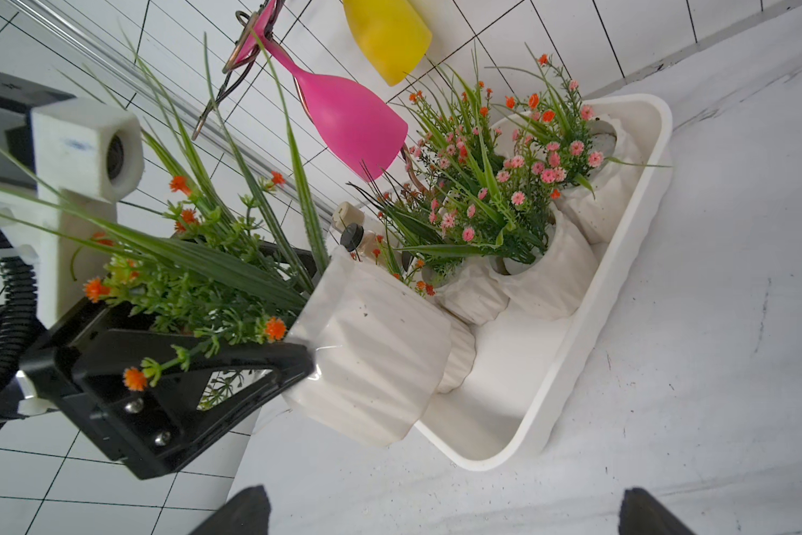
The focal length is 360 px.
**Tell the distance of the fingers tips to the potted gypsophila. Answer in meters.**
0.102

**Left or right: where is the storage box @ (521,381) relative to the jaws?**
right

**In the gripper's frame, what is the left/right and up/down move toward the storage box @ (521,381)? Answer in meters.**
0.079 to the right, 0.153 down

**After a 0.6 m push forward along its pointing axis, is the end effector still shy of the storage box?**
No

